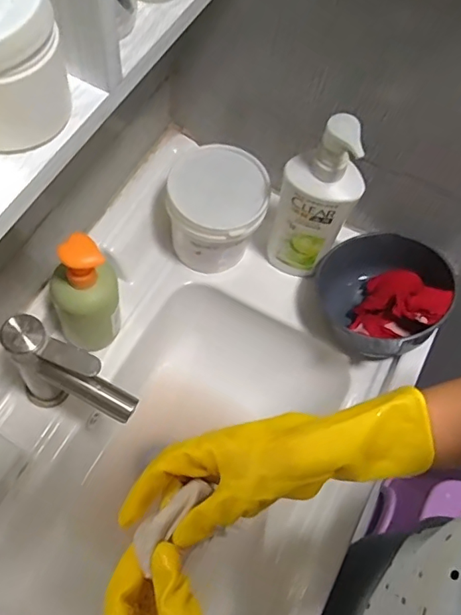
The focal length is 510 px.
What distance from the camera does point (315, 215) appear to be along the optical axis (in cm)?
60.1

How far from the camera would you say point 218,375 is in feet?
2.479

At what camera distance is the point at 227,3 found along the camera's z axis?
1.906ft

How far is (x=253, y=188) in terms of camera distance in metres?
0.641

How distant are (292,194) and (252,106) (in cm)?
17.1

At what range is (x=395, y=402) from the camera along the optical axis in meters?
0.389

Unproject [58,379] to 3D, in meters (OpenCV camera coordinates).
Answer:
(-0.175, 0.074, 0.501)

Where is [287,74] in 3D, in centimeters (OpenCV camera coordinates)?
(6.5, -27.3, 63.4)

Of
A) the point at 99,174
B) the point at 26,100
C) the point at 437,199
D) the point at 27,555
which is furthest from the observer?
the point at 99,174

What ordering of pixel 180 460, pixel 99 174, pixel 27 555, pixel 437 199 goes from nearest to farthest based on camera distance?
1. pixel 180 460
2. pixel 27 555
3. pixel 437 199
4. pixel 99 174

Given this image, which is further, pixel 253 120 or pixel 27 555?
pixel 253 120

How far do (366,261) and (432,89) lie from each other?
20.9 centimetres

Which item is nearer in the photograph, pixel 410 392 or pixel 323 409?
pixel 410 392

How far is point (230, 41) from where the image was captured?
613 millimetres

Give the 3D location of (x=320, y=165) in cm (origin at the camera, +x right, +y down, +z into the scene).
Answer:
(9.2, -14.6, 55.5)

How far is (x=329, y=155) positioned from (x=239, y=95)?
0.646ft

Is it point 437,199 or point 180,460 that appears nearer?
point 180,460

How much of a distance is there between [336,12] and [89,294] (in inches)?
15.63

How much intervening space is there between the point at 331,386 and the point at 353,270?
0.159 metres

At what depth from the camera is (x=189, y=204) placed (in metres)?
0.609

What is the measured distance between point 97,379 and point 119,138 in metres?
0.377

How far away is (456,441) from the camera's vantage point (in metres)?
0.408

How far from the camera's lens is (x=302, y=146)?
0.712 meters
